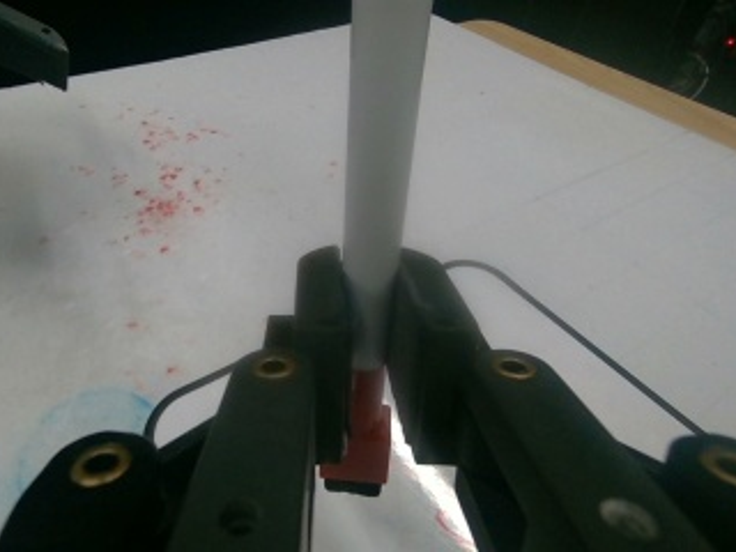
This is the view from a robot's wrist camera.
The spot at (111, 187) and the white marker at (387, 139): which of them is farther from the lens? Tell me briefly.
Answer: The spot at (111, 187).
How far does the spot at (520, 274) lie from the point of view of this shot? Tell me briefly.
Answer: 9.1 inches from the camera.
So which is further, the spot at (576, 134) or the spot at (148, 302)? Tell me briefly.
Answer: The spot at (576, 134) is more distant.
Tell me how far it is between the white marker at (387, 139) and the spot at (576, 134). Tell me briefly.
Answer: 11.5 inches or so.
